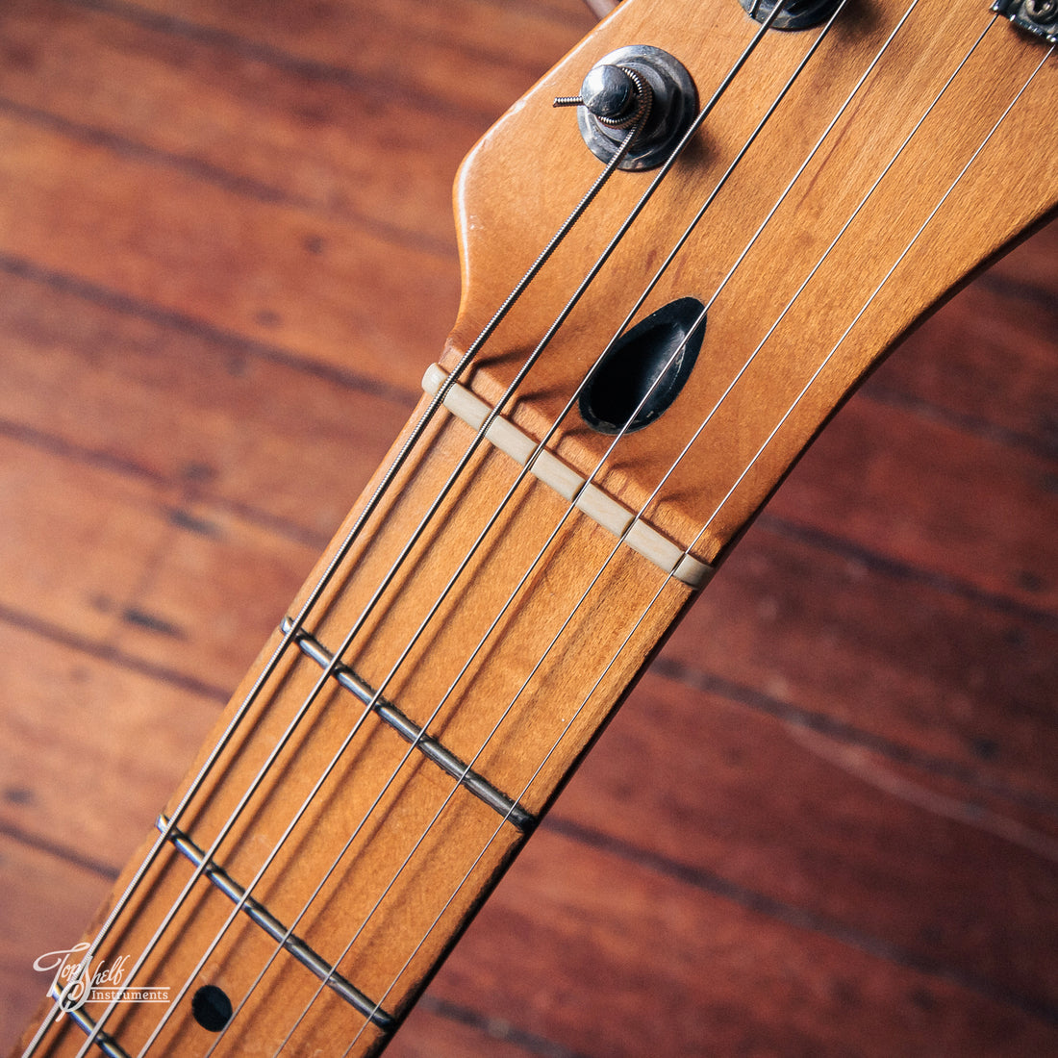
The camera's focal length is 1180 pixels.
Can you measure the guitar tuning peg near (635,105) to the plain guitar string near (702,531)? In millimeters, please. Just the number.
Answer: 49
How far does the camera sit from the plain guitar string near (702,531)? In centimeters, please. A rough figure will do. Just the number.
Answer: 14
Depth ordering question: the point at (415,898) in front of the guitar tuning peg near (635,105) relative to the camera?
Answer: No
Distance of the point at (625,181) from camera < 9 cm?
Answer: No
